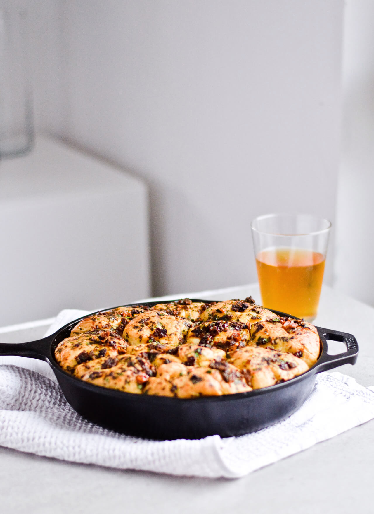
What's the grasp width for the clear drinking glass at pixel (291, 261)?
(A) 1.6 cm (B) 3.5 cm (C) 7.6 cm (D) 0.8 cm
C
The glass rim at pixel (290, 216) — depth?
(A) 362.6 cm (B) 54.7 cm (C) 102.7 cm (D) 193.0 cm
C
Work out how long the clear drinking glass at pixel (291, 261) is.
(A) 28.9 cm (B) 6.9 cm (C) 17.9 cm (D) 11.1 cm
D
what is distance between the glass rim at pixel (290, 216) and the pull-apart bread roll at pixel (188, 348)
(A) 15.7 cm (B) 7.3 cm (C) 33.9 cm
C
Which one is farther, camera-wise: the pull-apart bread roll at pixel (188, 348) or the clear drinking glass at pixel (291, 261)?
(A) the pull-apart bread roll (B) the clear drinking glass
B
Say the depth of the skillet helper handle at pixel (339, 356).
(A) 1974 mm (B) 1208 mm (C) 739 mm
C
